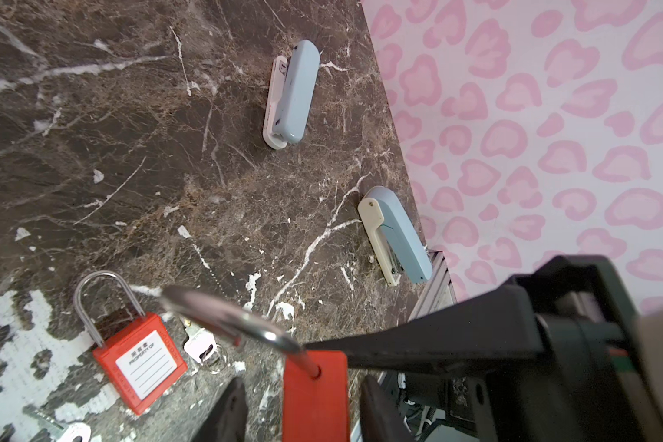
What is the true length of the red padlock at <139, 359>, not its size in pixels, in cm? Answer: 8.7
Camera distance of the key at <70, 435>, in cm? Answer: 17.3
